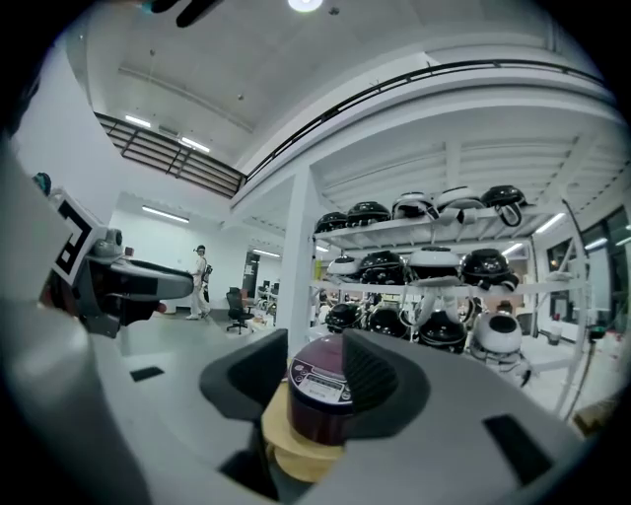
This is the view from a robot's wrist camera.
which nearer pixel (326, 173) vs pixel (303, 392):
pixel (303, 392)
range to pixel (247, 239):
453 centimetres
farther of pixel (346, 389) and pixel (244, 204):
pixel (244, 204)
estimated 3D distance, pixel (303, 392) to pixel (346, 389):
9 centimetres
